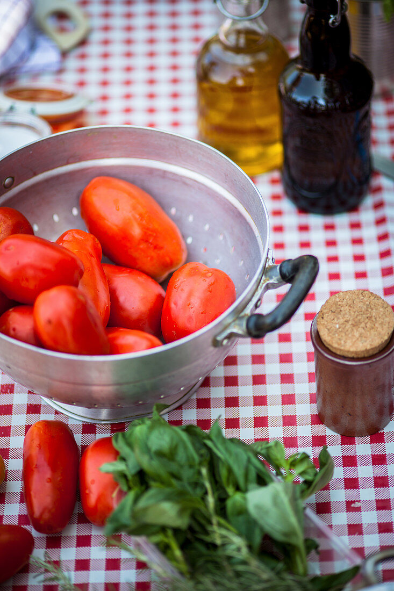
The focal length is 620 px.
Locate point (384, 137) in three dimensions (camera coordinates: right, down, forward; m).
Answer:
(0.33, -0.28, 1.10)

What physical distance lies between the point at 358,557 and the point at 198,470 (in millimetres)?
157

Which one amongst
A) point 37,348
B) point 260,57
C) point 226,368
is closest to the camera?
point 37,348

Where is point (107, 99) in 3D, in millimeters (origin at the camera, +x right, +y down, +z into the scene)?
(-174, -381, 1211)

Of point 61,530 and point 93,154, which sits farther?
point 93,154

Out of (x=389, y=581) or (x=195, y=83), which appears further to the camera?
(x=195, y=83)

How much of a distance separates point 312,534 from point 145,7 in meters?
1.20

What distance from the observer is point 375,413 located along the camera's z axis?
2.30 ft

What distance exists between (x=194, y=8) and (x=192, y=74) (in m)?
0.23

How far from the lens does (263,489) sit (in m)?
0.54

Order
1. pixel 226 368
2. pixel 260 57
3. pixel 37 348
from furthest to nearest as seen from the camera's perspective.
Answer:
pixel 260 57 > pixel 226 368 > pixel 37 348

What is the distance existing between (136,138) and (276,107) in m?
0.29

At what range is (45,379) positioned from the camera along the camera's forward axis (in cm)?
61

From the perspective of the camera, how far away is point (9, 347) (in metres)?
0.59

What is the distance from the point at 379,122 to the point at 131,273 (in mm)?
623

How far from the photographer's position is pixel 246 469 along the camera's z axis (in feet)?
1.89

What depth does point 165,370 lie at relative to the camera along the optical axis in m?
0.60

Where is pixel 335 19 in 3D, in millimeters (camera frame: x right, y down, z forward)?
(173, -345, 778)

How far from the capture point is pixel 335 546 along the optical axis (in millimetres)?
552

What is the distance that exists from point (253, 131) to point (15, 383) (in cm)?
55

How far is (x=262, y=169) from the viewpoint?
1061mm

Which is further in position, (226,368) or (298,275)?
(226,368)

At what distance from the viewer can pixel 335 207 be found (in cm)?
98
